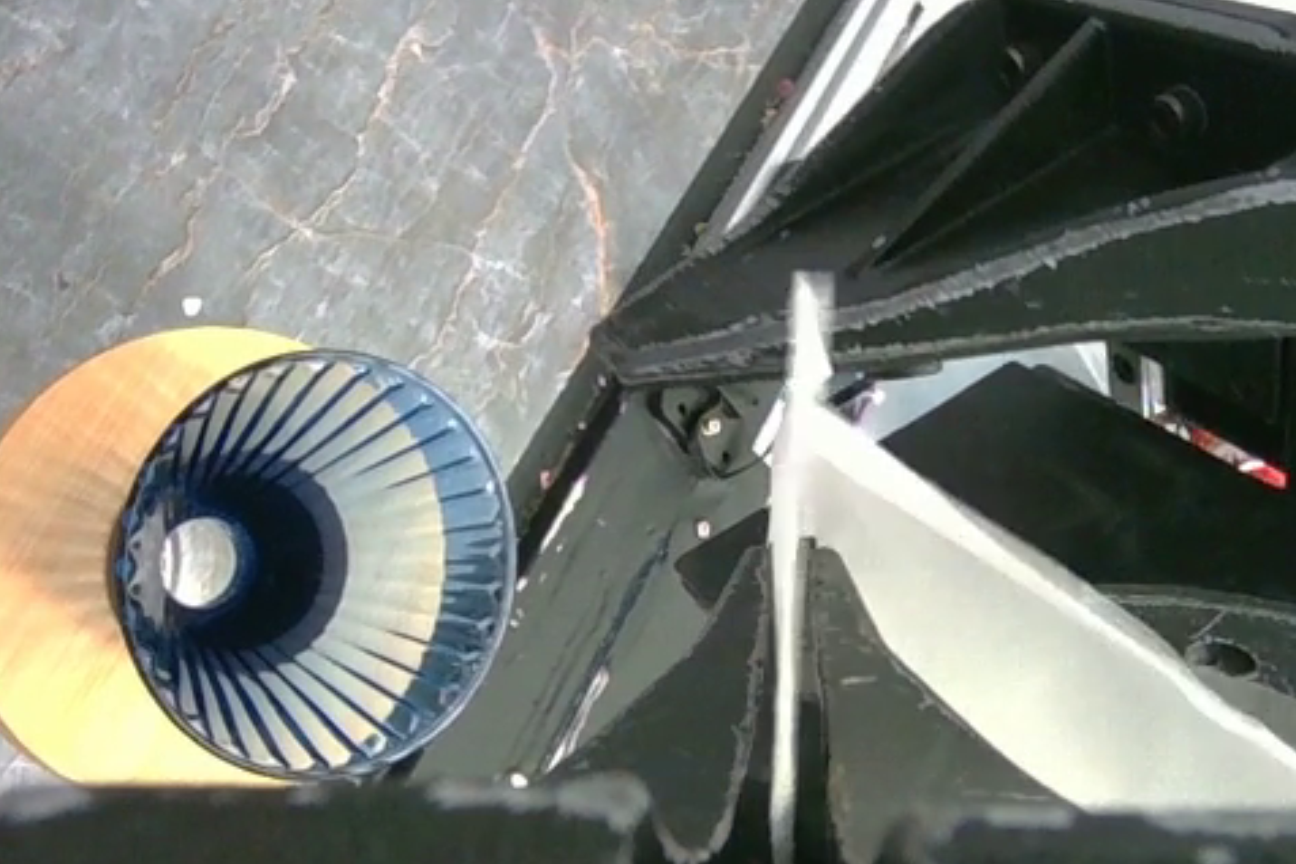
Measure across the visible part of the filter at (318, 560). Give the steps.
Actual size ≈ 9.6 cm
Endpoints: (221, 756), (412, 375)
Size in pixels = √((412 - 221)² + (756 - 375)²) = 426 px
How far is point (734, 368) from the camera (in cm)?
14.8
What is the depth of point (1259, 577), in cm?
16.0
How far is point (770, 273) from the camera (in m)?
0.156
